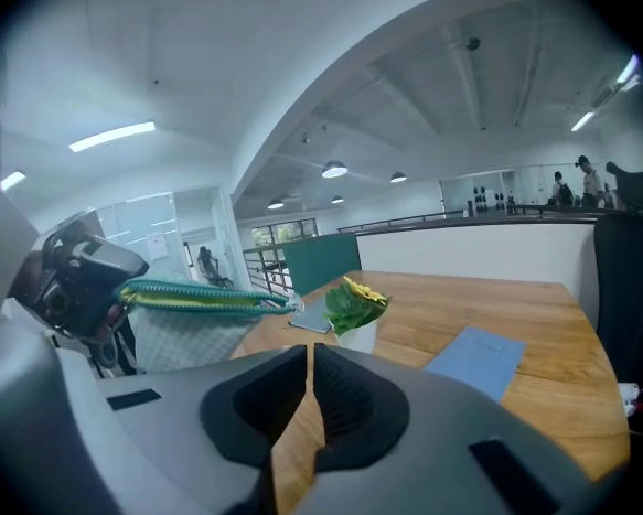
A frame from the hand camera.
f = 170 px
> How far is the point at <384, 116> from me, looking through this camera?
The point at <384, 116> sits about 2791 mm away.
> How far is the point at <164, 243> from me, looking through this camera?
The point at <164, 243> sits about 2138 mm away.
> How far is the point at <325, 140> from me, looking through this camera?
The point at <325, 140> sits about 3383 mm away.
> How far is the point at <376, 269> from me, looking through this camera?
The point at <376, 269> sits about 884 mm away.
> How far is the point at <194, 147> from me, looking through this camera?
The point at <194, 147> sits about 2242 mm away.
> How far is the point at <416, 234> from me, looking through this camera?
The point at <416, 234> sits about 678 mm away.
